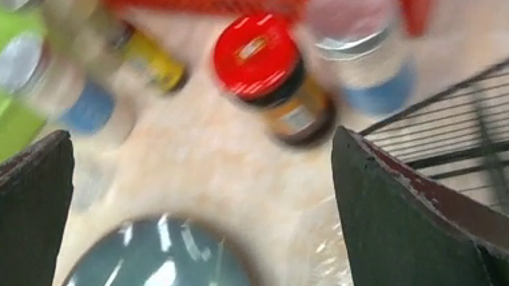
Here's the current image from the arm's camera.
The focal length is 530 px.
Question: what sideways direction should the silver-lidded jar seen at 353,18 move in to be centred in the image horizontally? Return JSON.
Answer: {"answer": "left"}

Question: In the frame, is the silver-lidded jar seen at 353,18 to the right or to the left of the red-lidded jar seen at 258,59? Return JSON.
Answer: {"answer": "right"}

